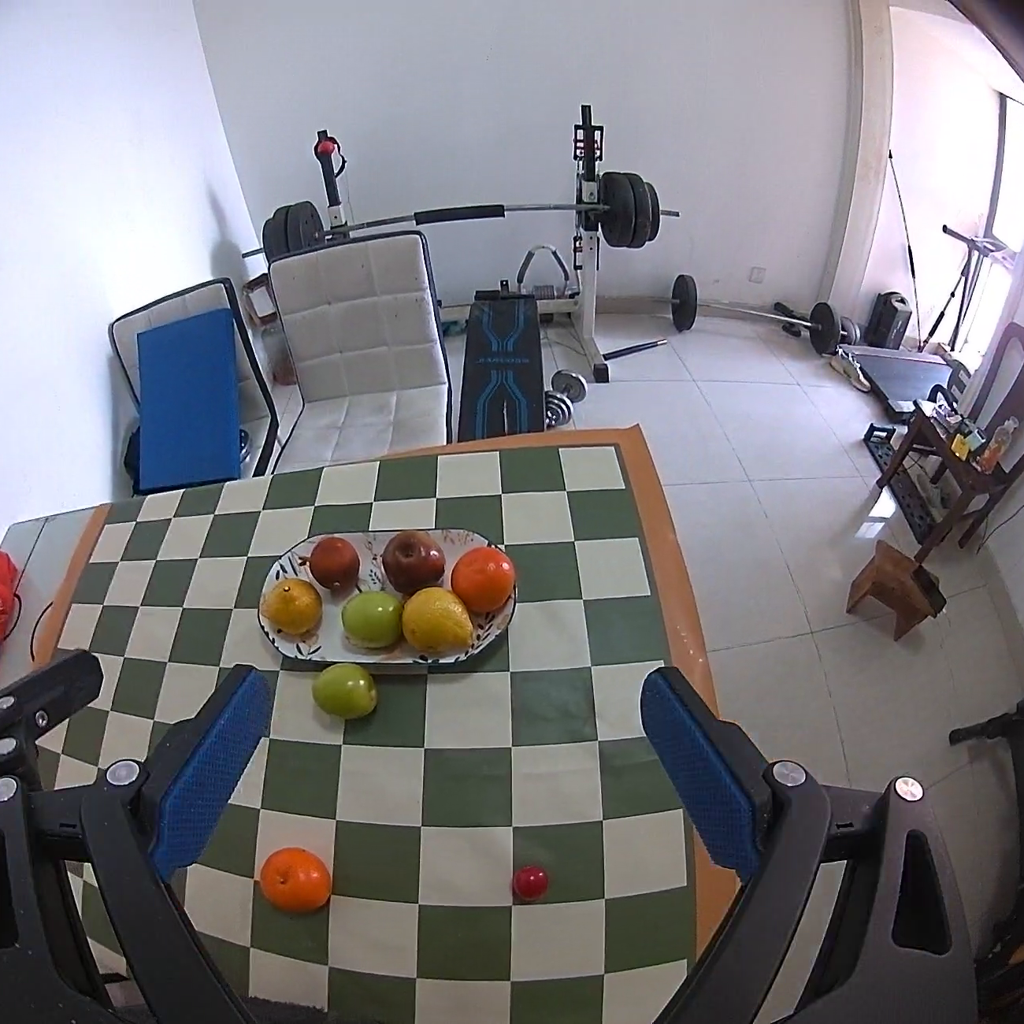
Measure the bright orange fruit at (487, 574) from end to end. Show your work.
True size ≈ 5.9 cm
Edges: (461, 599), (507, 557)
Apparent size = √((507 - 461)² + (599 - 557)²) = 62 px
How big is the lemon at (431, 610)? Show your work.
True size ≈ 6.1 cm
Edges: (424, 588), (445, 652)
Apparent size = √((445 - 424)² + (652 - 588)²) = 67 px
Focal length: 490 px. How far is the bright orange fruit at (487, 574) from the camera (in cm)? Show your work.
Depth = focal length · true size / apparent size = 490 · 5.9 / 62 = 46.6 cm
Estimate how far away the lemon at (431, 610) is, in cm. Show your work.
Depth = focal length · true size / apparent size = 490 · 6.1 / 67 = 44.6 cm
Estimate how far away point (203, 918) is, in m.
0.31
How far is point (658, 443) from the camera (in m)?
1.61
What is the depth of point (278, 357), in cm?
207.3
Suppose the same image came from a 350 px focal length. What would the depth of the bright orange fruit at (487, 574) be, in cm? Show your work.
Depth = focal length · true size / apparent size = 350 · 5.9 / 62 = 33.3 cm
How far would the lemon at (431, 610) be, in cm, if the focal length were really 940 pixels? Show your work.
Depth = focal length · true size / apparent size = 940 · 6.1 / 67 = 85.6 cm
